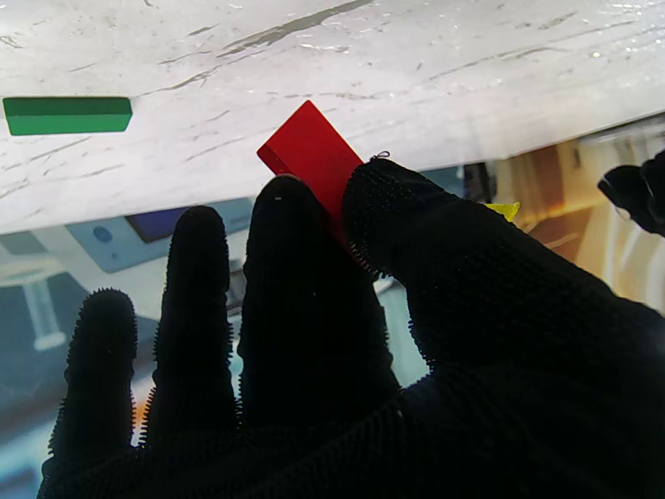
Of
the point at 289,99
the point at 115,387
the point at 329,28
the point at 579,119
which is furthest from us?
the point at 579,119

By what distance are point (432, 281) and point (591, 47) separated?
0.235 meters

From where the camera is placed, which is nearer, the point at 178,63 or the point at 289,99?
the point at 178,63

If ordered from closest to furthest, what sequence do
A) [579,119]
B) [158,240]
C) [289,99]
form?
[289,99]
[579,119]
[158,240]

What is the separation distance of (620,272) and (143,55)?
1748mm

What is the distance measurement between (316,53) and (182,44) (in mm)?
53

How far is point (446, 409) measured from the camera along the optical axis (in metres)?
0.052

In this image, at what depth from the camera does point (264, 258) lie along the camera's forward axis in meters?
0.101

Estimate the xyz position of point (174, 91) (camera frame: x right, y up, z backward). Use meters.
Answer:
(-0.063, 0.063, -0.145)

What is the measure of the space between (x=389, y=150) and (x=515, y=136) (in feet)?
0.747

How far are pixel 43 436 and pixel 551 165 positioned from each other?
4.797 ft

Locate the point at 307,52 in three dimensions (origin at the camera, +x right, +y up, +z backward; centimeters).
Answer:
(-1.0, 7.5, -14.4)

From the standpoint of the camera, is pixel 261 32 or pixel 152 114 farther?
pixel 152 114

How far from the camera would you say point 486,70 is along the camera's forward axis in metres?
0.221

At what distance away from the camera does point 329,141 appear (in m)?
0.101

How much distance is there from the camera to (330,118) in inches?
9.11

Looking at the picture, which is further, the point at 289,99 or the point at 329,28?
the point at 289,99

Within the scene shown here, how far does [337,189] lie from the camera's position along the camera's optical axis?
0.104 metres

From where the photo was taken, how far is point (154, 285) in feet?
1.872

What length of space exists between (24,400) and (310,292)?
1.825 ft

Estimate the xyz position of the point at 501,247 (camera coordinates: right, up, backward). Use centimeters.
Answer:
(2.7, 0.0, -6.6)

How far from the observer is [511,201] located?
1.154 m

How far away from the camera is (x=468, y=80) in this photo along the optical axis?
0.230 metres
